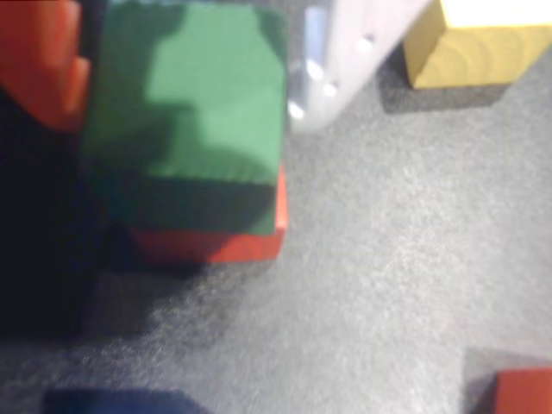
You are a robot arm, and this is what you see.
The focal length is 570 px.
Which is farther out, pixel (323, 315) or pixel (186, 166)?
pixel (323, 315)
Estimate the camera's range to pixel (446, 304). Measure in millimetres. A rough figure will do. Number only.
160
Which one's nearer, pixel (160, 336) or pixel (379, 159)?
pixel (160, 336)
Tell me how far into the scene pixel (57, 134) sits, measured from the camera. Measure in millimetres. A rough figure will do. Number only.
161
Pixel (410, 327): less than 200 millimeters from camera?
Yes
